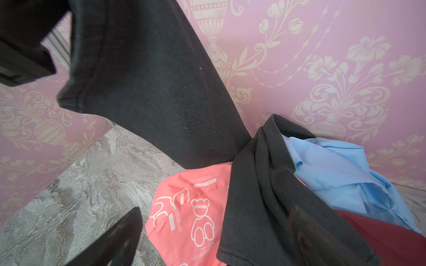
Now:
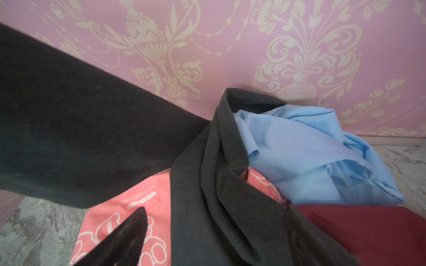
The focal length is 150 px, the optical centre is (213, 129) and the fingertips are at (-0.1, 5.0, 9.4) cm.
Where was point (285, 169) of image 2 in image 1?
[323, 181]
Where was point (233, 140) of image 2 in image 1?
[281, 152]
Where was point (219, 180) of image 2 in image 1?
[273, 177]
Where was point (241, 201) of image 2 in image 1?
[294, 191]
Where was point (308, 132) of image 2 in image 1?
[341, 159]
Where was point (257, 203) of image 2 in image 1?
[306, 196]
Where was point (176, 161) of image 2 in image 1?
[236, 158]
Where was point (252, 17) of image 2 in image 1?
[305, 67]
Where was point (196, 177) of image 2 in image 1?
[254, 172]
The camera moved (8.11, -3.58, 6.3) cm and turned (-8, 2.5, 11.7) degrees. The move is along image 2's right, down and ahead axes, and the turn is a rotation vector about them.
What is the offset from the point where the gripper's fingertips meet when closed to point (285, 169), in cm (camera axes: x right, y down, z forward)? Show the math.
In image 1: (323, 181)
Lens distortion: small
Corrected for the turn = (323, 181) rotated by (8, -2.5, -11.7) degrees = (316, 136)
Disparity in y = 136 − 169 = -33 px
Pixels from centre = 136 − 129 = 7 px
Depth = (focal length × move down − pixels from centre × move ahead) ÷ disparity = (150 × (-3.58) − 7 × 6.3) ÷ (-33) = (-537 − 44.1) ÷ (-33) = -581.1 ÷ (-33) = 17.6 cm
Right of the camera ≈ 8.5 cm
Down from the camera ≈ 4.3 cm
Offset = (right, down, depth) − fingertips = (8.5, 4.3, 17.6) − (-0.1, 5.0, 9.4) = (8.6, -0.7, 8.2) cm
If I closed now, would that point be between the fingertips? no
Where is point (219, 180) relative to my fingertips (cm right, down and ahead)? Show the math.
In image 1: (273, 177)
Lens distortion: small
Corrected for the turn = (273, 177) rotated by (8, -2.5, -11.7) degrees = (270, 143)
Disparity in x = 270 − 219 = 51 px
Pixels from centre = 270 − 213 = 57 px
Depth = (focal length × move right − pixels from centre × move ahead) ÷ disparity = (150 × 8.11 − 57 × 6.3) ÷ 51 = (1216.5 − 359.1) ÷ 51 = 857.4 ÷ 51 = 16.8 cm
Right of the camera ≈ 0.6 cm
Down from the camera ≈ 5.4 cm
Offset = (right, down, depth) − fingertips = (0.6, 5.4, 16.8) − (-0.1, 5.0, 9.4) = (0.7, 0.4, 7.4) cm
If I closed now, would that point be between the fingertips? no
